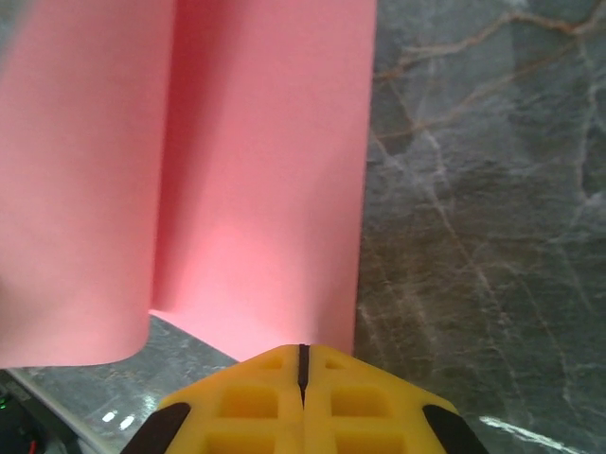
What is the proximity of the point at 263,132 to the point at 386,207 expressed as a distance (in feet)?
0.105

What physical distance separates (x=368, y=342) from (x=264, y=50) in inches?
2.70

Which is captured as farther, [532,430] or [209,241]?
[209,241]

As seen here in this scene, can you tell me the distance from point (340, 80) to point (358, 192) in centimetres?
2.2

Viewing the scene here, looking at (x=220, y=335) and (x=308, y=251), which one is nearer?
(x=308, y=251)

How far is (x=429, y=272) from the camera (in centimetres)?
7.2

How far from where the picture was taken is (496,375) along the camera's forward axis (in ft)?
0.234

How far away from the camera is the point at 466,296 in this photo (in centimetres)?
7.0

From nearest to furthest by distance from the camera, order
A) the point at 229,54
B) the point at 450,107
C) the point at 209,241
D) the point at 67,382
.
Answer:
1. the point at 450,107
2. the point at 229,54
3. the point at 209,241
4. the point at 67,382

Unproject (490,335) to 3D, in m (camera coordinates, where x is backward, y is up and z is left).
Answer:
(-0.069, -0.021, -0.035)

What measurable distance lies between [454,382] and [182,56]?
0.095 metres

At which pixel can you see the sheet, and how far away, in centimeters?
[276,170], 8.4 centimeters

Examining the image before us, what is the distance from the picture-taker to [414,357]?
0.266 ft

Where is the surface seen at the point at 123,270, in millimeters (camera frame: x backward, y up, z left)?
(-107, -13, 53)

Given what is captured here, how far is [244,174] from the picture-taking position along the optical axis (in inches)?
3.49

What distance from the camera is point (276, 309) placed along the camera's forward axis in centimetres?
9.8

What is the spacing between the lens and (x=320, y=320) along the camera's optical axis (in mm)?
92

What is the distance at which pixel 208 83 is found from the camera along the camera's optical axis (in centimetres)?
8.6
